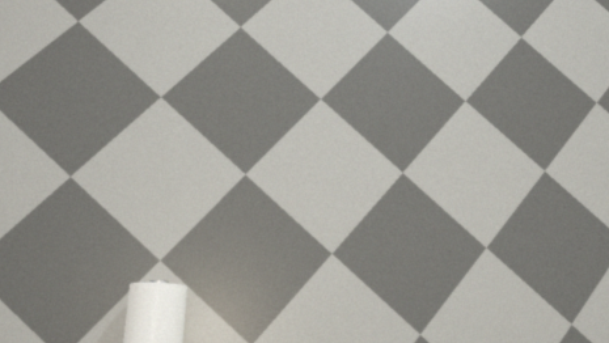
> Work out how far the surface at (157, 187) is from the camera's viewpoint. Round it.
8 inches
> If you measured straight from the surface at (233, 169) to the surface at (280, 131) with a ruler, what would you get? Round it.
1 inch
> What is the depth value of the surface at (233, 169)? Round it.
8 inches
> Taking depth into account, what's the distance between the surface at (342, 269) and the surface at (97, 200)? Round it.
4 inches
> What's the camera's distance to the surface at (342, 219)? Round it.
8 inches
